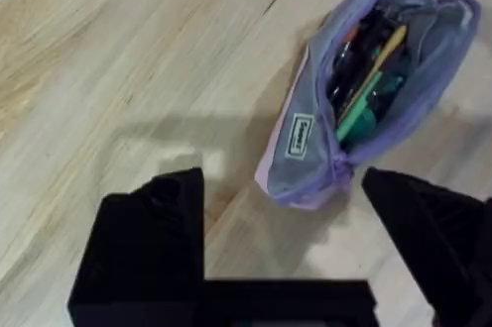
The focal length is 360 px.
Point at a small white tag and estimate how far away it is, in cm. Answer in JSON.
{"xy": [302, 119], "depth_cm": 30.7}
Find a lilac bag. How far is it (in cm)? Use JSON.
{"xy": [307, 166], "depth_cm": 29.1}
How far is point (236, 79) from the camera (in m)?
0.37
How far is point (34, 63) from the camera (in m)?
0.38
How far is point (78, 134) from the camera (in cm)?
37.2
